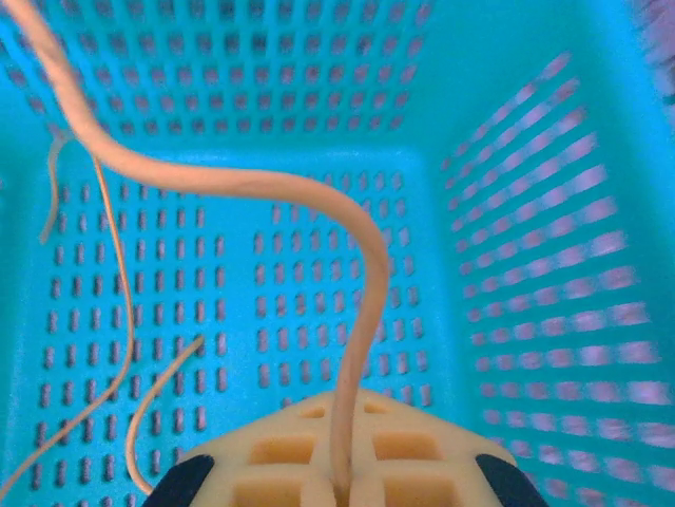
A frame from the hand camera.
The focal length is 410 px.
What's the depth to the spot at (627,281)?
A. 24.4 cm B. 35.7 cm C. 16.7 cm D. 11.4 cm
D. 11.4 cm
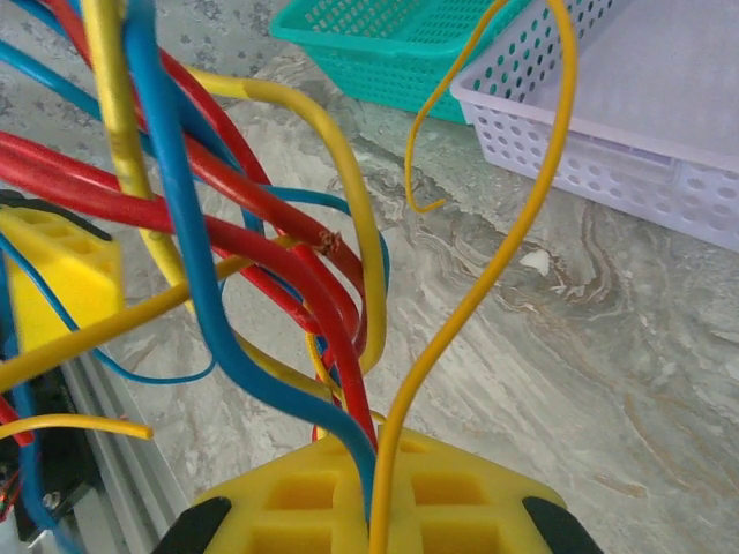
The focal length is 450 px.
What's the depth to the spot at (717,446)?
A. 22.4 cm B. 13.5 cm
A. 22.4 cm
